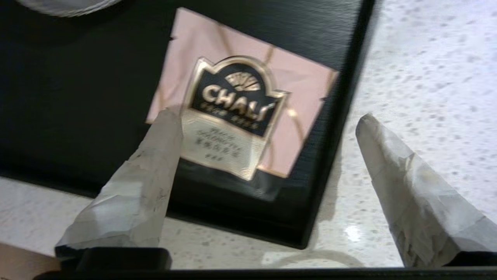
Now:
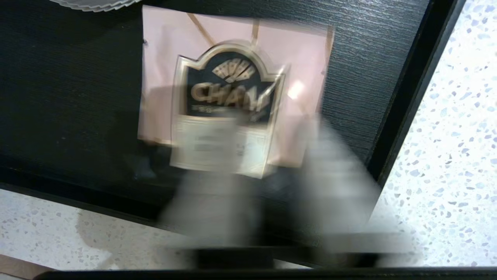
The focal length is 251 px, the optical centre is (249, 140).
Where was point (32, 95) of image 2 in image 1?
[24, 92]
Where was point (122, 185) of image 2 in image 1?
[106, 172]
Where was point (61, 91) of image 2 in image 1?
[50, 87]
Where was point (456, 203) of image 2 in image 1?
hidden
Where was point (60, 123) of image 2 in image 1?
[50, 117]
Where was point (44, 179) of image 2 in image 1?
[36, 169]
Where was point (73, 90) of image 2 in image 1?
[60, 86]
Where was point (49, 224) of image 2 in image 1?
[43, 212]
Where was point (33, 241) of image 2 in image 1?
[28, 229]
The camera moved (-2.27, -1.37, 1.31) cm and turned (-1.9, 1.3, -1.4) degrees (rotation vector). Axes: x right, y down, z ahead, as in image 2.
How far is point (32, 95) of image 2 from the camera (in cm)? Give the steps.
Same point in image 1: (24, 92)
Lens distortion: small
Without the rotation = (24, 92) rotated by (1.9, -1.3, 1.4) degrees = (13, 76)
Disparity in x = 13 - 32 = -19 px
Pixels from centre = 13 - 249 = -236 px
Depth = (focal length * move right - pixels from centre * move ahead) / disparity = (251 * (-2.27) - (-236) * 1.31) / (-19) = (-569.77 - (-309.16)) / (-19) = -260.61 / (-19) = 13.7 cm
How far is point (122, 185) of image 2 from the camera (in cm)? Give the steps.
Same point in image 1: (106, 172)
Lens distortion: small
Without the rotation = (106, 172) rotated by (1.9, -1.3, 1.4) degrees = (98, 160)
Disparity in y = 160 - 185 = -25 px
Pixels from centre = 160 - 140 = 20 px
Depth = (focal length * move down - pixels from centre * move ahead) / disparity = (251 * (-1.37) - 20 * 1.31) / (-25) = (-343.87 - 26.2) / (-25) = -370.07 / (-25) = 14.8 cm
